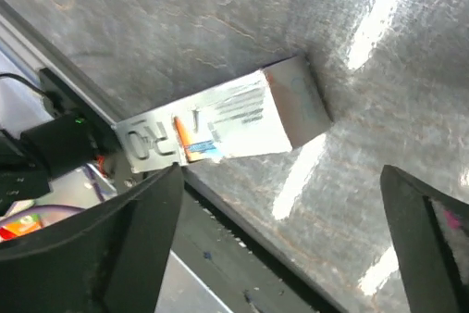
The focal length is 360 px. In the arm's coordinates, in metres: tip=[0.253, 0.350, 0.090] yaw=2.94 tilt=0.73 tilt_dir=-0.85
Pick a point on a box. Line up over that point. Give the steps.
Box: at (265, 112)
Spot straight below the gripper: (361, 109)
Offset right in the picture: about -0.036 m
Offset up in the picture: about 0.005 m
Picture right, in the arm's axes = (cos(yaw), sin(yaw)) = (cos(2.94), sin(2.94)) = (-0.980, 0.200)
Picture up, in the arm's axes = (-sin(yaw), cos(yaw)) = (-0.200, -0.980)
Move = offset right * picture right + offset up * picture up = -0.036 * (-0.980, 0.200) + 0.005 * (-0.200, -0.980) = (0.034, -0.012) m
Target = tip + move = (0.253, 0.350) + (0.034, -0.012) = (0.287, 0.338) m
Length of the move = sqrt(0.034^2 + (-0.012)^2) = 0.036 m
Lined up already (within 0.02 m)? 0.036 >= 0.02, so no
